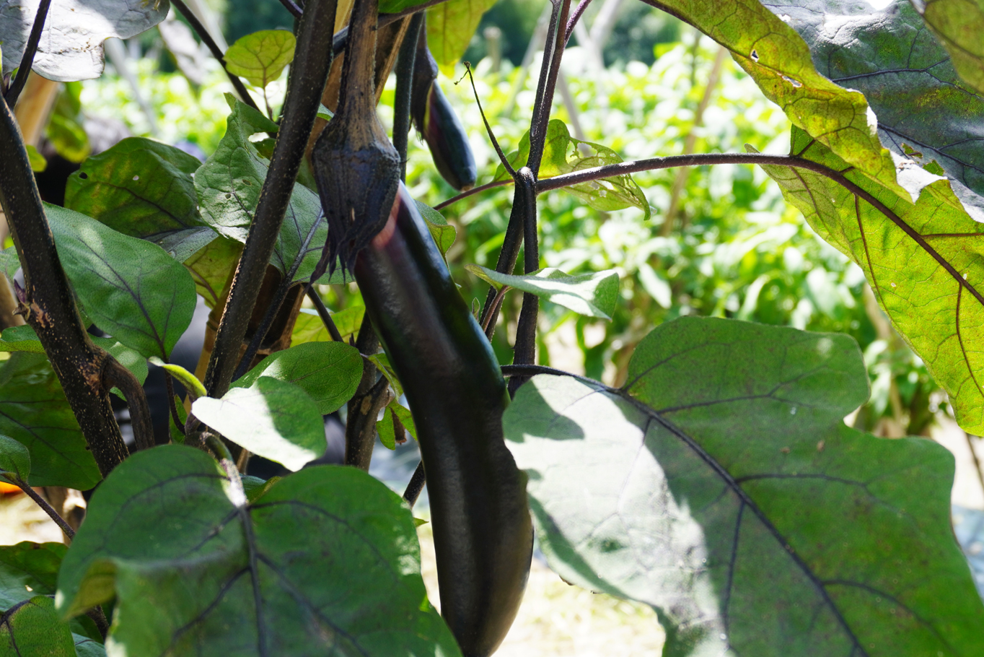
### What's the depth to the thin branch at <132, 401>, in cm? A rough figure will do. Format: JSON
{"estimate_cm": 50}

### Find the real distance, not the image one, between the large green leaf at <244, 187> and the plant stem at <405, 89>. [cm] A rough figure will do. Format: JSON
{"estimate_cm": 12}

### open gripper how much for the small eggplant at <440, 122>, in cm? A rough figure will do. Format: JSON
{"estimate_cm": 3}

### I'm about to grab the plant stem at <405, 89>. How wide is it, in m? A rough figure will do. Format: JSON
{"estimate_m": 0.01}

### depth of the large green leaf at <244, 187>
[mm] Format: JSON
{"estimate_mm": 594}

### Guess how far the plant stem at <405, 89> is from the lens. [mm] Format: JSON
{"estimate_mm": 649}

